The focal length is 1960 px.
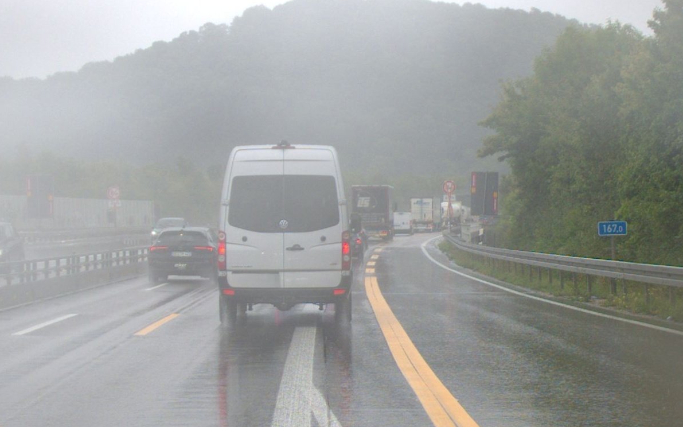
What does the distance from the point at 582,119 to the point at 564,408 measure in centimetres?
3870

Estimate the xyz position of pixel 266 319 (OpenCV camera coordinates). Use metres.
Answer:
(-1.09, 1.53, 28.41)

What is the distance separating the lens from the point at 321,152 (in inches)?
1101

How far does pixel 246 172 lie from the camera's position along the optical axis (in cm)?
2793

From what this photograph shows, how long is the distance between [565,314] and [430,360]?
16.6 metres

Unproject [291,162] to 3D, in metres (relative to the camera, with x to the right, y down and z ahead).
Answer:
(-0.72, -0.72, 27.95)

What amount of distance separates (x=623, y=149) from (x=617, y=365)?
26.5 metres

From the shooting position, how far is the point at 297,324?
27.9 meters

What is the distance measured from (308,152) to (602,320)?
1098 cm

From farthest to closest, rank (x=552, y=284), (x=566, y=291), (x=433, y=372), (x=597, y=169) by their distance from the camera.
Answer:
(x=597, y=169), (x=552, y=284), (x=566, y=291), (x=433, y=372)

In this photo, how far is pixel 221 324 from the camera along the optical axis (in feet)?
91.2

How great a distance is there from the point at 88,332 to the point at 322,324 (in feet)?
10.9

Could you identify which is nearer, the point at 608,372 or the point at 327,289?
the point at 327,289

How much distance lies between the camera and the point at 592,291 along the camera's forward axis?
40929mm

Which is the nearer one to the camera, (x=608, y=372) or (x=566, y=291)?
(x=608, y=372)

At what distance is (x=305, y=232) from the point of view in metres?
27.8

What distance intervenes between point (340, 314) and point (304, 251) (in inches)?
40.6

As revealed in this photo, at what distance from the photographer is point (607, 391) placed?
36974mm

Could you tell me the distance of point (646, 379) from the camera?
37022 millimetres

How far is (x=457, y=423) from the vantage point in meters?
14.7

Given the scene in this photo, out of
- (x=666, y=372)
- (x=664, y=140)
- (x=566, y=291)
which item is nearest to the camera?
(x=666, y=372)

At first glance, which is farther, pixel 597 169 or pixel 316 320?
pixel 597 169

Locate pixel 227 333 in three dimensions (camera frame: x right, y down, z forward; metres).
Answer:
(-1.60, 1.68, 27.73)
